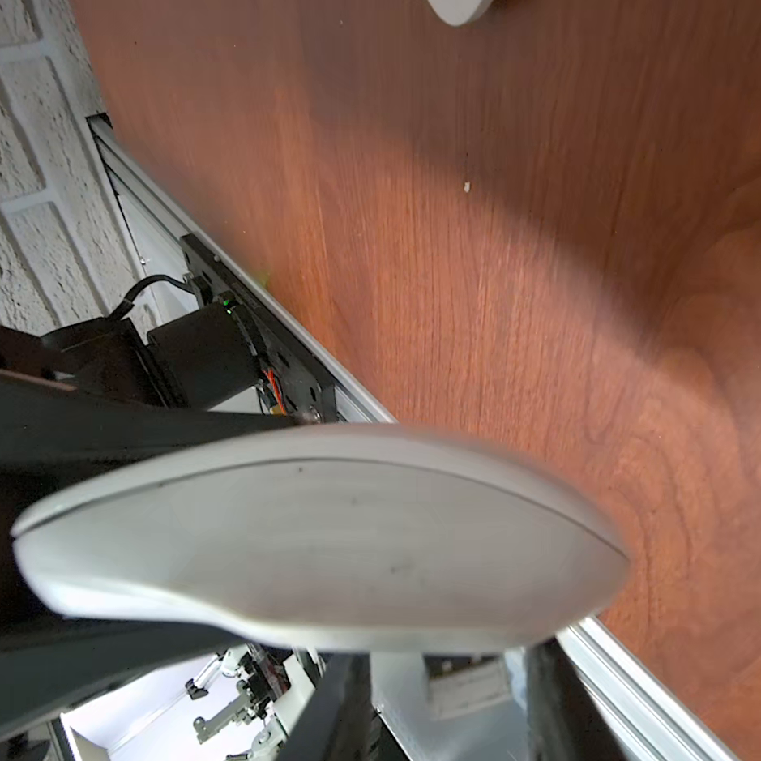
Query: how big is the white oval mouse near <316, 546> lengthwise
[1] 13.4 inches [2] 7.3 inches [3] 4.0 inches [4] 24.6 inches
Result: [3]
Query: Camera-to-white oval mouse near <316, 546> range?
[1] 1.6 inches [2] 12.6 inches [3] 6.3 inches [4] 3.2 inches
Result: [4]
